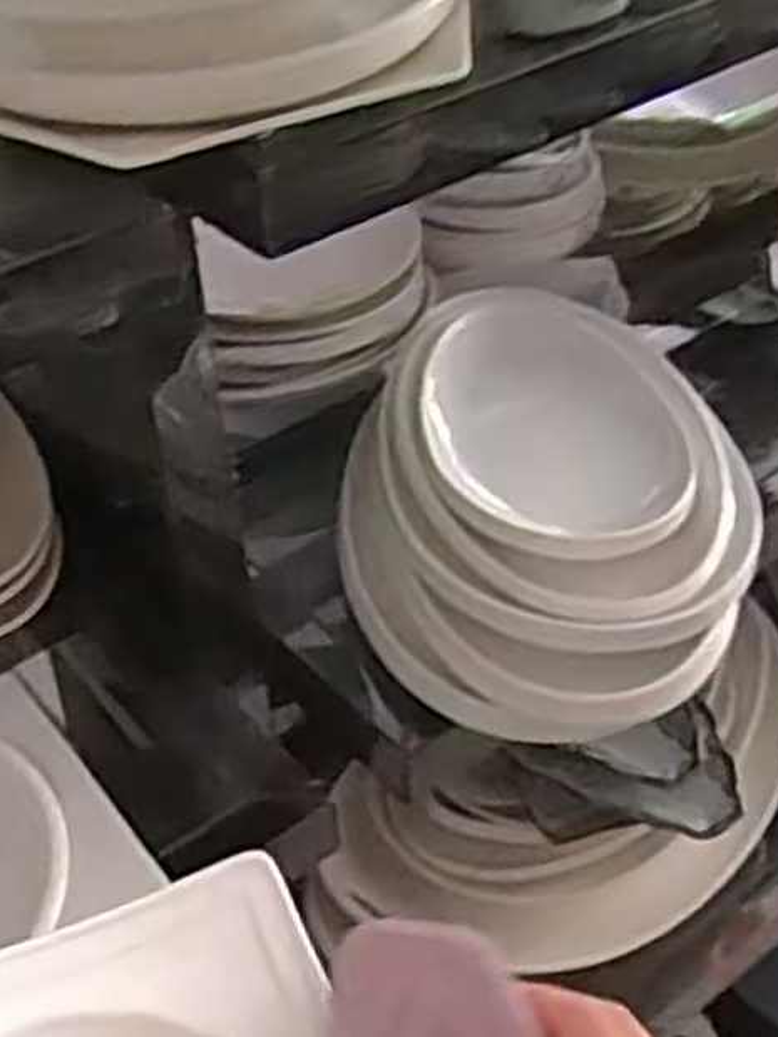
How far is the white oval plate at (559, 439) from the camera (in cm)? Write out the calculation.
Edges: (421, 423), (694, 423)
Real size: about 18.5 cm
Apparent size = 694 - 421 = 273 px
Focal length: about 1300 px
Depth = focal length * real size / apparent size = 1300 * 18.5 / 273 = 88.1 cm
